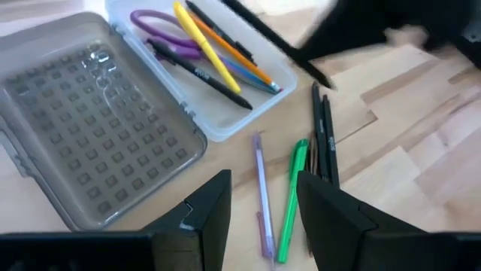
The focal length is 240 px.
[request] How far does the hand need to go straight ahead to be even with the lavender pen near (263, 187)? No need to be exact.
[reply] 13 cm
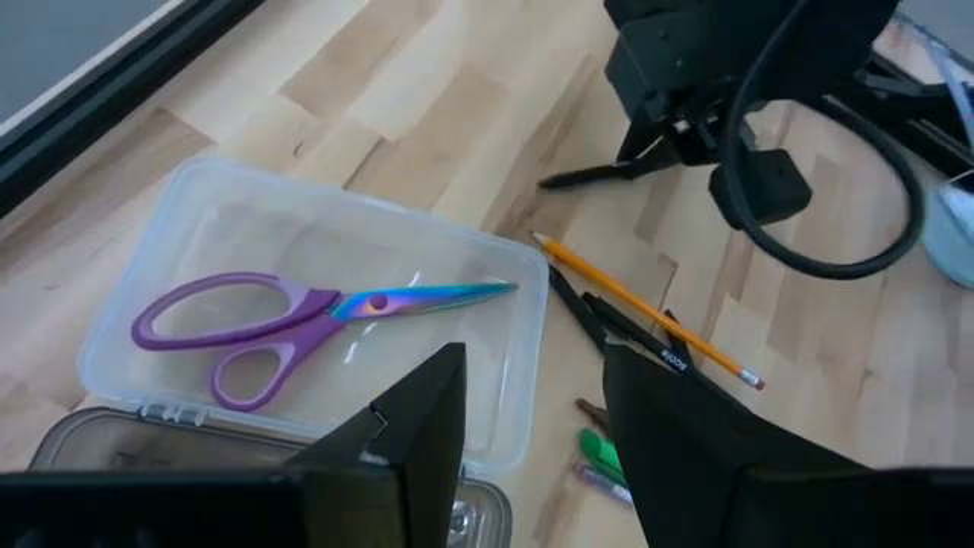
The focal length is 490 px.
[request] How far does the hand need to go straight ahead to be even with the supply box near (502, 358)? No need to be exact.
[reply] 18 cm
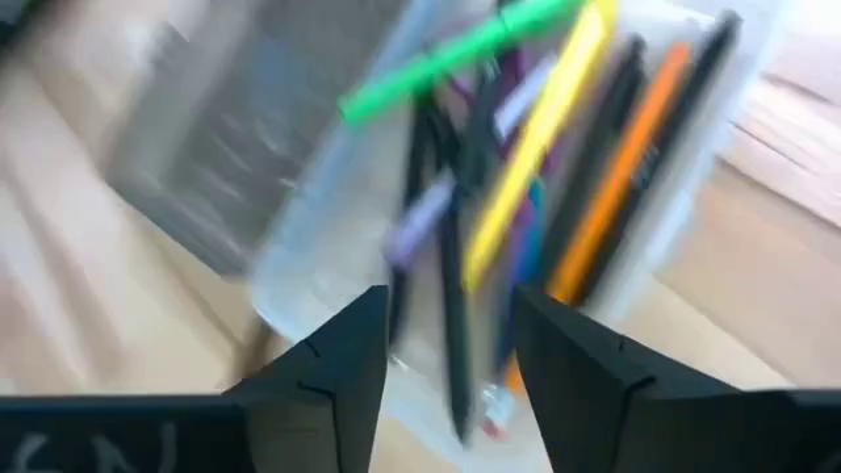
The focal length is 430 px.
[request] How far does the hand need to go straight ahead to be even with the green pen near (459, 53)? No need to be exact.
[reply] 9 cm
